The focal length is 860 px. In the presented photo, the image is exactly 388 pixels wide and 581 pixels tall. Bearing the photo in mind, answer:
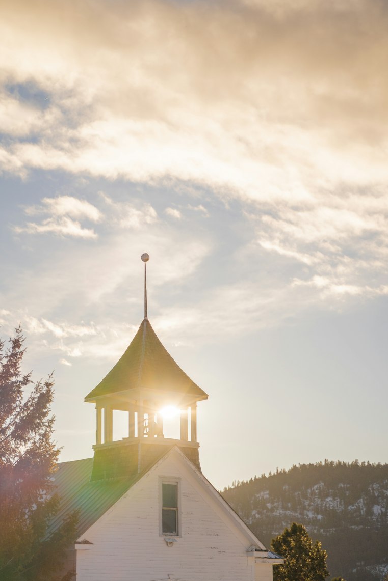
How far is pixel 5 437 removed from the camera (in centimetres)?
2407

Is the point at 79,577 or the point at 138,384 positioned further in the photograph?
the point at 138,384

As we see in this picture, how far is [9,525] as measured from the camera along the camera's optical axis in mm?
22536

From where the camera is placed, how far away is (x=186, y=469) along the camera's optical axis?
28.7 m

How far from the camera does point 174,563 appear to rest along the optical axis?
89.6 ft

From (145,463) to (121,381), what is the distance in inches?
140

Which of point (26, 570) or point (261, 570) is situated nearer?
point (26, 570)

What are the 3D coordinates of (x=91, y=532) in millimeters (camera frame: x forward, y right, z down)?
(25694, -3113, 7322)

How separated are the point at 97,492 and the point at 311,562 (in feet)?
59.7

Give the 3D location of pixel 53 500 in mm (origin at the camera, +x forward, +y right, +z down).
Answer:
(24277, -4013, 5993)

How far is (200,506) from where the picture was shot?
2856cm

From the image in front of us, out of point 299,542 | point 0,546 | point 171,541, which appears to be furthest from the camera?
point 299,542

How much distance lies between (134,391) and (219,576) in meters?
6.95

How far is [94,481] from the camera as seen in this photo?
98.9 feet

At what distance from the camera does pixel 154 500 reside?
27567 millimetres

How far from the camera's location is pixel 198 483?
2870 centimetres

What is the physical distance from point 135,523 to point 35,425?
5054 millimetres

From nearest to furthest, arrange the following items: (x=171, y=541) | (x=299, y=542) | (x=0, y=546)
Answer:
(x=0, y=546), (x=171, y=541), (x=299, y=542)

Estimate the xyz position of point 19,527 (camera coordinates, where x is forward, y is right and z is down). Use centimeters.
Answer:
(2283, -469, 637)

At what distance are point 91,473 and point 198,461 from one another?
4.00 m

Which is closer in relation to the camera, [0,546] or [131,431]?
[0,546]

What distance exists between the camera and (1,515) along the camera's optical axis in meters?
22.5

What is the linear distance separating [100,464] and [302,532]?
17.7m
